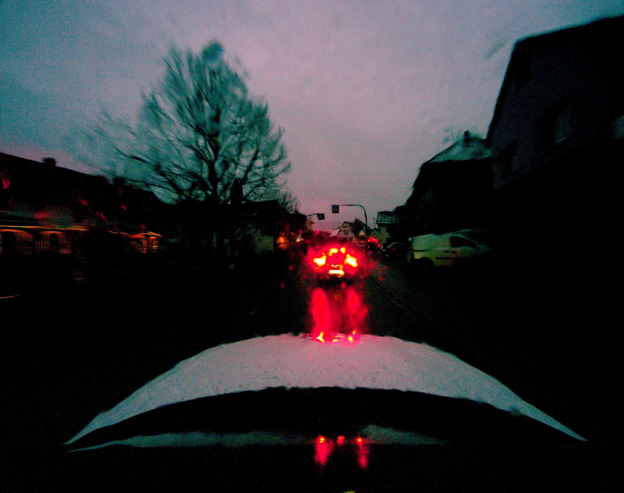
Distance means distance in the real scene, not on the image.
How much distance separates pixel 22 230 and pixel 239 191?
7526 millimetres

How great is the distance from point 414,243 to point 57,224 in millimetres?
13737

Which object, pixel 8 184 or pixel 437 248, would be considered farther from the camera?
pixel 8 184

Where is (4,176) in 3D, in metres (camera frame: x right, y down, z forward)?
(-24.06, -5.24, 18.01)

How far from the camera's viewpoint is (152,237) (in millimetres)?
11318

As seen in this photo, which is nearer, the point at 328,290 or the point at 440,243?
the point at 328,290

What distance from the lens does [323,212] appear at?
34.5 m

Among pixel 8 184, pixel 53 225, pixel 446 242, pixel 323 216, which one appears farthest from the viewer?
pixel 323 216

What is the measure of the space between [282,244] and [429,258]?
3403 centimetres

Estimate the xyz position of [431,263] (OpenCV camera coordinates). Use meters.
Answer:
(5.55, 0.88, 11.23)

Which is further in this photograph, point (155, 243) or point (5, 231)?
point (155, 243)

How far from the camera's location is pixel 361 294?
7256mm

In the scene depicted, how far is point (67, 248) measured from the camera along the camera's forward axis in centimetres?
741

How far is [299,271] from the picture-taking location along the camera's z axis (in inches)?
1447

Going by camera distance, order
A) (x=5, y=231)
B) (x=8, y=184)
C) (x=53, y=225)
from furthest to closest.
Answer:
1. (x=8, y=184)
2. (x=53, y=225)
3. (x=5, y=231)

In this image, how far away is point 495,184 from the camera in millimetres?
12153

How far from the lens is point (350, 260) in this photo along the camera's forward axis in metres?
9.63

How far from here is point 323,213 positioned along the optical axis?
3466 centimetres

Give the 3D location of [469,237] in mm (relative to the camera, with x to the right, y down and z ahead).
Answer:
(7090, -349, 10841)

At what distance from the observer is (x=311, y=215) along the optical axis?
35.6 metres

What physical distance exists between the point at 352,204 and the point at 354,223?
6.85ft

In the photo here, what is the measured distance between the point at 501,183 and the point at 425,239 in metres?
4.73

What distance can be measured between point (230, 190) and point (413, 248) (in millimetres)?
9128
